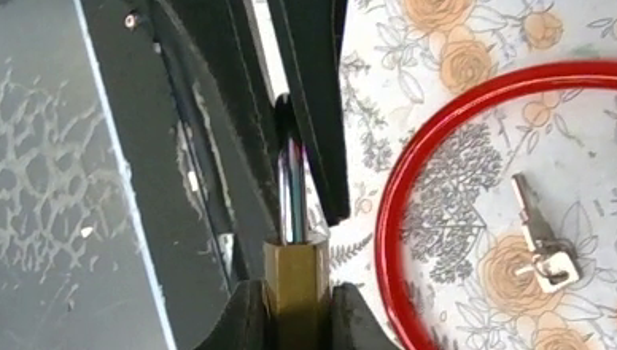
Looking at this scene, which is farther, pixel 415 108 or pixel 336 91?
pixel 415 108

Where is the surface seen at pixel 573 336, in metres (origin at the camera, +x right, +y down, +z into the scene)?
(0.124, 0.075, 0.318)

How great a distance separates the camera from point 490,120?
33.8 cm

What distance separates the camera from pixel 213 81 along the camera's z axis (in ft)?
0.366

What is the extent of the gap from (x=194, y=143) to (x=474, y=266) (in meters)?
0.194

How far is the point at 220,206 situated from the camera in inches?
16.97

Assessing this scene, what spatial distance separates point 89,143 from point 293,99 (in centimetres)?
40.8

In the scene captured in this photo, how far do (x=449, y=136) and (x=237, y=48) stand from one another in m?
0.253

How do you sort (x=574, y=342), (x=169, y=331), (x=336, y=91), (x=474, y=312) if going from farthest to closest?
(x=169, y=331) → (x=474, y=312) → (x=574, y=342) → (x=336, y=91)

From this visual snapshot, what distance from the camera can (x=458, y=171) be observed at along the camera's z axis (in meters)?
0.347

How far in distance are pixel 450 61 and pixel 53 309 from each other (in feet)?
1.172

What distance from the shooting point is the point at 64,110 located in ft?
1.672

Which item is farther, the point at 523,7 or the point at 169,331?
the point at 169,331

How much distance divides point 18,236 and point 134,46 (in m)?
0.193

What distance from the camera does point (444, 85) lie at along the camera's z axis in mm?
351

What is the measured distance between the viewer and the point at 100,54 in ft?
1.592

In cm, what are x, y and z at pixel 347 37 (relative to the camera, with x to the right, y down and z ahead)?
(2.1, -7.5, 38.0)

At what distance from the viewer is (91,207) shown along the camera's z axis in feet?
1.621

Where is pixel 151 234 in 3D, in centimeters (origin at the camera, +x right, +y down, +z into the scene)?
(-10.5, 4.0, 46.1)

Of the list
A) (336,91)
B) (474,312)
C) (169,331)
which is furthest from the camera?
(169,331)

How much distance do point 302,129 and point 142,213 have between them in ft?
1.202

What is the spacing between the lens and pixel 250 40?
0.109m

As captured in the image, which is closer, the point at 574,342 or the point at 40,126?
the point at 574,342
